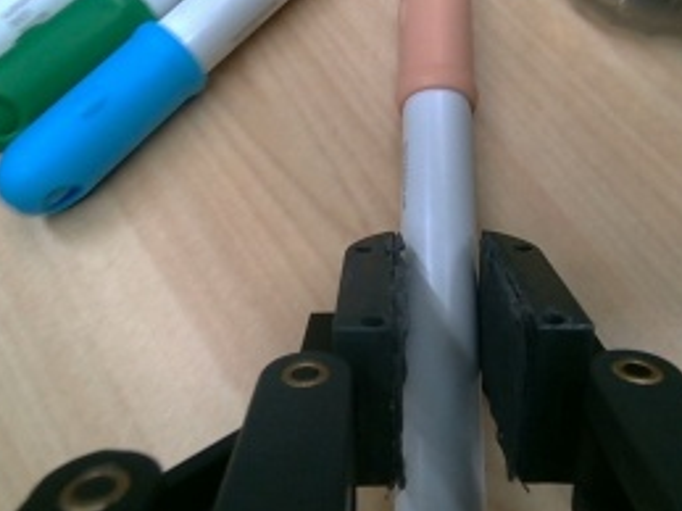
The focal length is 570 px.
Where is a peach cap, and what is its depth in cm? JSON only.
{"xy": [435, 40], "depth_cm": 11.0}
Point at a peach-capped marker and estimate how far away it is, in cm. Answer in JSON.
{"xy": [441, 499], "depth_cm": 7.9}
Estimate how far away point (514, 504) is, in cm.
9.2
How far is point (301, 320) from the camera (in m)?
0.115
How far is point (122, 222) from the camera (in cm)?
12.2
